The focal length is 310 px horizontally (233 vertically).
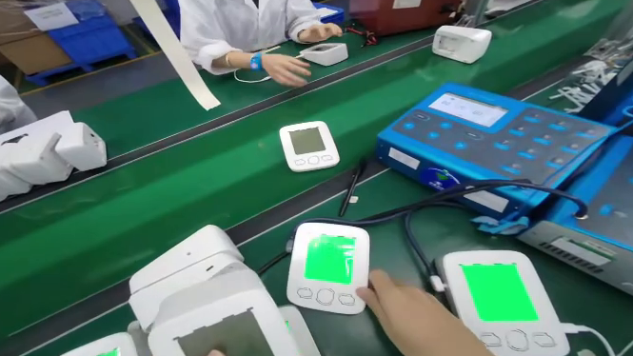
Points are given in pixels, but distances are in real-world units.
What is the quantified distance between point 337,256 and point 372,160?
0.238m

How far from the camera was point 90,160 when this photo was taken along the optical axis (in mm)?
578

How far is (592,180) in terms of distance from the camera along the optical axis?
1.354ft

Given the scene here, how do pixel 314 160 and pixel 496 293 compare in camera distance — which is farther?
pixel 314 160

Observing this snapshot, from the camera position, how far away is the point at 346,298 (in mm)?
395

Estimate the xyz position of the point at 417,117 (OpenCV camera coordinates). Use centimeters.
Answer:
(15.7, -12.7, 48.6)

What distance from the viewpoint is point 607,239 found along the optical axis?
361 mm

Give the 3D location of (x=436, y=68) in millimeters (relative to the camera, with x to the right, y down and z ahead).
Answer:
(325, -397, 828)

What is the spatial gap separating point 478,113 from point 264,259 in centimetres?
42.1

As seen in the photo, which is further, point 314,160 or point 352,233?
point 314,160

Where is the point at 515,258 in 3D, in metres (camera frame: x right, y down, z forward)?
(0.225, 0.119, 0.398)

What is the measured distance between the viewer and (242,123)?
68.8 centimetres

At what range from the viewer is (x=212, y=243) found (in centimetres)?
38.4

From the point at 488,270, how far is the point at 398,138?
24.4 cm

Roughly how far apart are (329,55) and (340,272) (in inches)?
28.31

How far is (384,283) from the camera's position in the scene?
372 millimetres

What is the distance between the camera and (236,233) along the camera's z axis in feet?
1.580

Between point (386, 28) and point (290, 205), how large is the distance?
849 millimetres

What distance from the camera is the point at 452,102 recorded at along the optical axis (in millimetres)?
493

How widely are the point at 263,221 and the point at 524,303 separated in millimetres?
336
